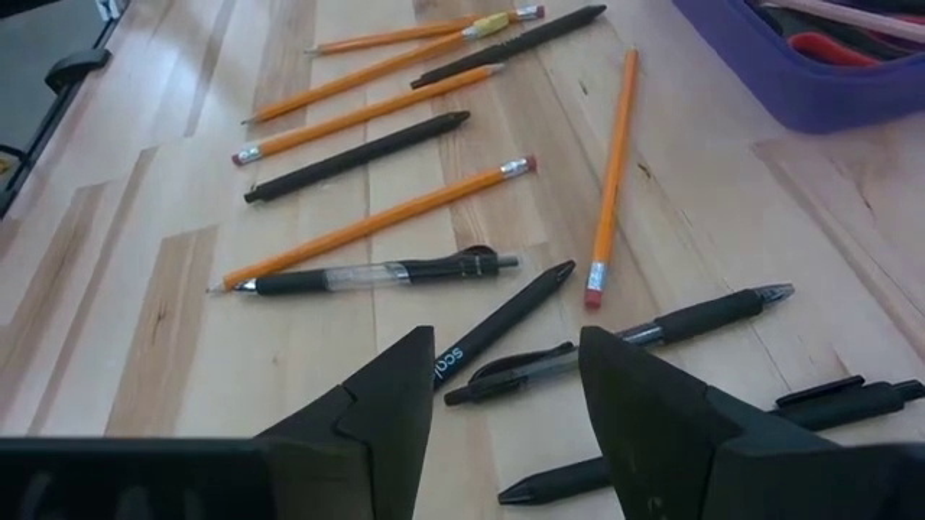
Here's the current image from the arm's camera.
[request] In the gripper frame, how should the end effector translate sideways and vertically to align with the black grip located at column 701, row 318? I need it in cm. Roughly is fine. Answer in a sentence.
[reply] To center the black grip located at column 701, row 318 on the tool axis, the gripper moves 8 centimeters to the right and 3 centimeters down.
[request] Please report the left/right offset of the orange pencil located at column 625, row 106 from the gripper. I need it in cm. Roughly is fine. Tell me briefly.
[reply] Should be 8 centimeters to the right.
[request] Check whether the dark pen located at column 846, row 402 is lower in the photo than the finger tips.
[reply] Yes.
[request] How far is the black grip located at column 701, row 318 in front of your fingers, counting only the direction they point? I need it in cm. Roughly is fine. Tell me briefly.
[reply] Roughly 7 centimeters.
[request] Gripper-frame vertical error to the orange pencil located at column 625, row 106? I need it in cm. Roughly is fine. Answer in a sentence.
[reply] The gripper's vertical error to the orange pencil located at column 625, row 106, expressed in its own frame, is 5 centimeters up.
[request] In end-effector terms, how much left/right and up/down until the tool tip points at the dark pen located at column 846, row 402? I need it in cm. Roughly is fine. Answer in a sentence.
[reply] Translate 12 centimeters to the right and 4 centimeters down.
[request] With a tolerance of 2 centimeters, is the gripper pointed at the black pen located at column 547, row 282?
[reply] No
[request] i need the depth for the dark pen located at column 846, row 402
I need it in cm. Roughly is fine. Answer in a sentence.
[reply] The dark pen located at column 846, row 402 sits about 16 centimeters away.
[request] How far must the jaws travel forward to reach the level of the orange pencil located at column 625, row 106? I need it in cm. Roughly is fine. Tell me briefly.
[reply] 18 centimeters from the fingertips.
